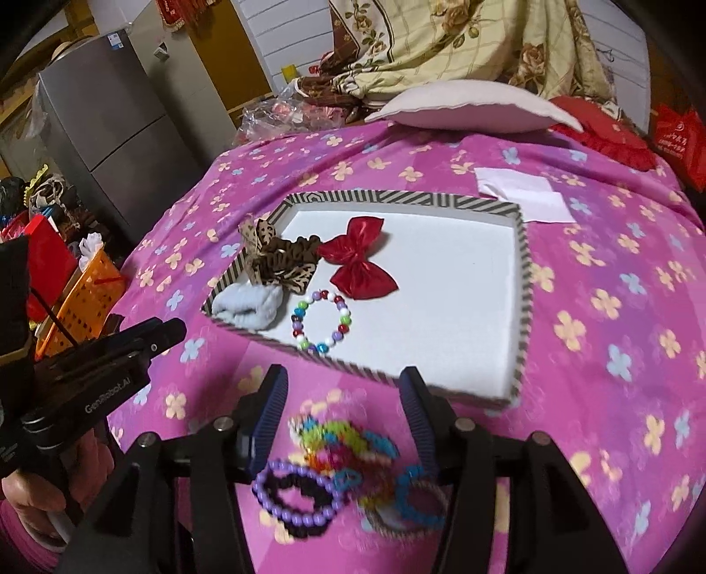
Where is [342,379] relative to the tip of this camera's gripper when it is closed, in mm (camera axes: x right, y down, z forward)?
(0, 33, 105)

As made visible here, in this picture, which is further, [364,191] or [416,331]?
[364,191]

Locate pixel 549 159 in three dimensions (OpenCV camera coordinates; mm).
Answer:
(371, -253, 321)

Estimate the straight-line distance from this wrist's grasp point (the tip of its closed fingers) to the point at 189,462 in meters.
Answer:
0.083

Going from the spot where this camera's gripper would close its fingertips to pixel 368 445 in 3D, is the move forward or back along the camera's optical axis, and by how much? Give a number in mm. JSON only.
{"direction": "forward", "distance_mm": 56}

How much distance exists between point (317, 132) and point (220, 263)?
21.74 inches

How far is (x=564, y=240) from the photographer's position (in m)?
0.242

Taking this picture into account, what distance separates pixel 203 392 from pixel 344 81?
38.17 inches

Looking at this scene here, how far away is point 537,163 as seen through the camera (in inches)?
13.31

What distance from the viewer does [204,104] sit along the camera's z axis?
3.764 feet

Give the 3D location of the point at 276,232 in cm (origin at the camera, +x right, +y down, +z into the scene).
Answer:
(-9.6, -10.4, 38.3)

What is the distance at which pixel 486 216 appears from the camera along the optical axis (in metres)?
0.282

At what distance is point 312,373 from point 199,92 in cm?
176.3

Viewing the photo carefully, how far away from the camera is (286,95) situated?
79.3 centimetres

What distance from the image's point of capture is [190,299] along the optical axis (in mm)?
375

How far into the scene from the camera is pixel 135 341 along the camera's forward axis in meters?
0.133

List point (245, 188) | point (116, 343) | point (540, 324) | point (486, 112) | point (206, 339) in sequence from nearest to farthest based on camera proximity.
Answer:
point (116, 343), point (540, 324), point (206, 339), point (486, 112), point (245, 188)

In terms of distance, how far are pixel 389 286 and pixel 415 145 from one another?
1.190ft

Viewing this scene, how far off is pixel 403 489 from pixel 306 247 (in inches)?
10.90

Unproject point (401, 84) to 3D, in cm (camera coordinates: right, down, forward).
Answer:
(18.8, -67.1, 61.6)

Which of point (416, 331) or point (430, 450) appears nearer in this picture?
point (430, 450)

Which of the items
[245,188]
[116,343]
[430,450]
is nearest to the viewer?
[430,450]

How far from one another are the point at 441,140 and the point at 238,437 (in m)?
0.594

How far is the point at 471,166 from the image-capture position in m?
0.372

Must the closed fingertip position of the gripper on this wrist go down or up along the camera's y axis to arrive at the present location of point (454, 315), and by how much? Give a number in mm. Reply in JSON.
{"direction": "up", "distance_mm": 24}

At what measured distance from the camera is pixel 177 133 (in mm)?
1069

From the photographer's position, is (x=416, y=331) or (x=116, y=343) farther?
(x=416, y=331)
